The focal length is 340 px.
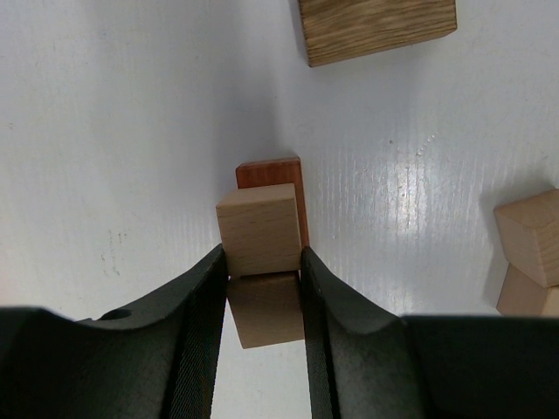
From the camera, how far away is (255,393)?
0.207 meters

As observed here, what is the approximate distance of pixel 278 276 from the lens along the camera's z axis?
13.5 centimetres

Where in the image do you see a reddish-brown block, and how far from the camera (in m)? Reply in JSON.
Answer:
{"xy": [269, 172], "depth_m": 0.153}

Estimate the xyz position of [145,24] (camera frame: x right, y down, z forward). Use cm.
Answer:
(-5.9, -8.4, 15.1)

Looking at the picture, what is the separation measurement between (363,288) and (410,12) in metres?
0.128

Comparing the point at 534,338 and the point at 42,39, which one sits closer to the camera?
the point at 534,338

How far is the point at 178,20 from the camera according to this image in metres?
0.150

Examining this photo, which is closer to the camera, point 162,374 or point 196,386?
point 162,374

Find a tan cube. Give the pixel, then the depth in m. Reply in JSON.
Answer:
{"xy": [258, 225], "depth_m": 0.128}

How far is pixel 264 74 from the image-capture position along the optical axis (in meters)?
0.154

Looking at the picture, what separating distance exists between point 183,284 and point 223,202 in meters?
0.042

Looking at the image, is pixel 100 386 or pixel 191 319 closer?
pixel 100 386

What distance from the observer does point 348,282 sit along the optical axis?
181 millimetres

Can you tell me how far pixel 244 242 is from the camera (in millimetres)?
131

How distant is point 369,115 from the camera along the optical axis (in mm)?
156

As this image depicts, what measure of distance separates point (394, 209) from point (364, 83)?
61mm

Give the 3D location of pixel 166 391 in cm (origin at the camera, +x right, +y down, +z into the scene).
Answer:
(-2.3, 3.6, 6.8)

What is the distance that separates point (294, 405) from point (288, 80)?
0.610 feet

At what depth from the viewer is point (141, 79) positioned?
159 mm
